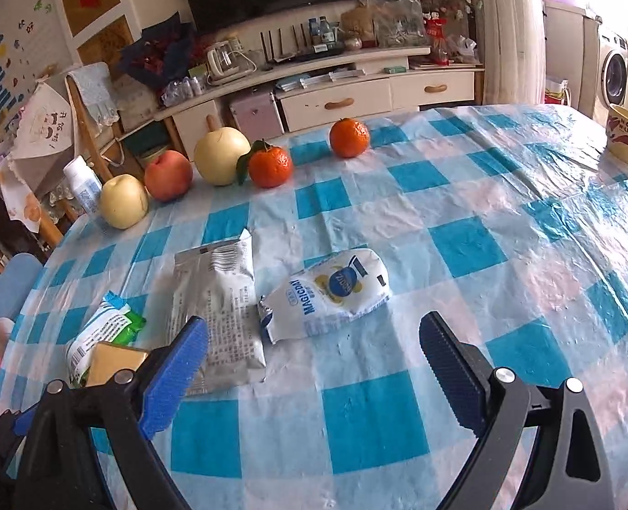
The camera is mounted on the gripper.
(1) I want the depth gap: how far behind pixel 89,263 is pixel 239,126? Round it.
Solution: 35 in, approximately.
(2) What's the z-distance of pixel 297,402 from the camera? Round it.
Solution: The depth is 6 in.
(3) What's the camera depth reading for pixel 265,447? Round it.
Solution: Roughly 6 in.
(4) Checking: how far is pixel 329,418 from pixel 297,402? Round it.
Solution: Roughly 1 in.
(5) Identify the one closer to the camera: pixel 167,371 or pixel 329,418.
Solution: Pixel 167,371 is in front.
